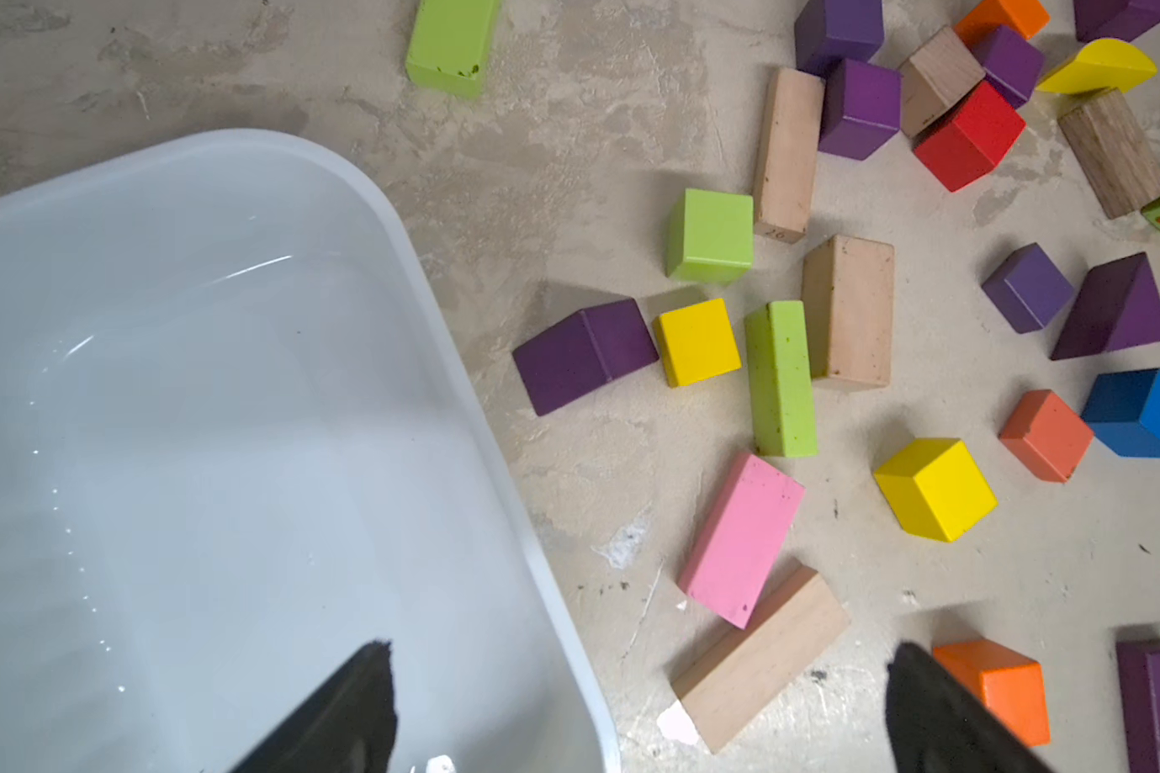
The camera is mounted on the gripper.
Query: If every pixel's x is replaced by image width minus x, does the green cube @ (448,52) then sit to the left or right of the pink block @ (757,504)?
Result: right
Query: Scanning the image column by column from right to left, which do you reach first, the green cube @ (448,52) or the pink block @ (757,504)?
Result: the pink block
